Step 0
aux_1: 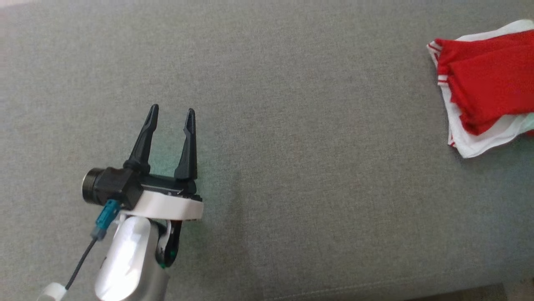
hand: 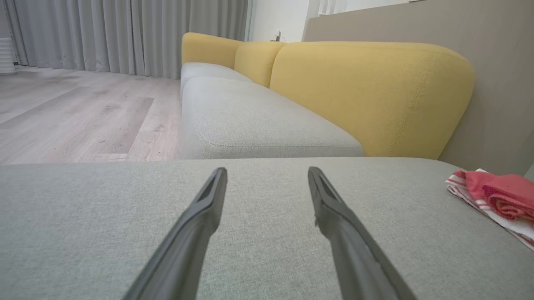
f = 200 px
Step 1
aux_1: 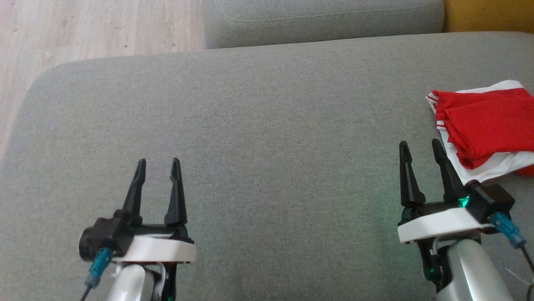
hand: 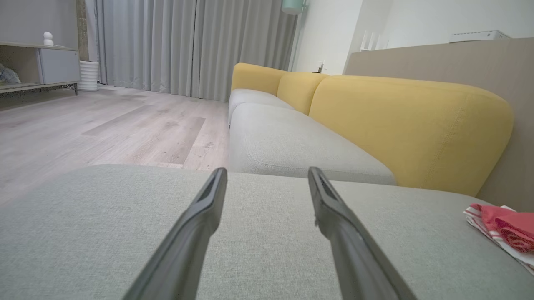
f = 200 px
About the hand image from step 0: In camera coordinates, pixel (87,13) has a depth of 2432 millimetres.
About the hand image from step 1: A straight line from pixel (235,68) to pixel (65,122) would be 1901 millimetres long.
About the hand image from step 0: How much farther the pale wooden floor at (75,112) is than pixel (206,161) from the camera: 1010 millimetres.
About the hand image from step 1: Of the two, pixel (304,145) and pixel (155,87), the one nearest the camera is pixel (304,145).
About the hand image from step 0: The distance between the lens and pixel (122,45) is 2708 millimetres.
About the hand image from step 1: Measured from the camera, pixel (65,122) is 1441 millimetres away.
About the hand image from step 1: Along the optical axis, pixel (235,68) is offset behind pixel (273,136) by 1917 millimetres.
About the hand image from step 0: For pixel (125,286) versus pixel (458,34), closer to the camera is pixel (125,286).
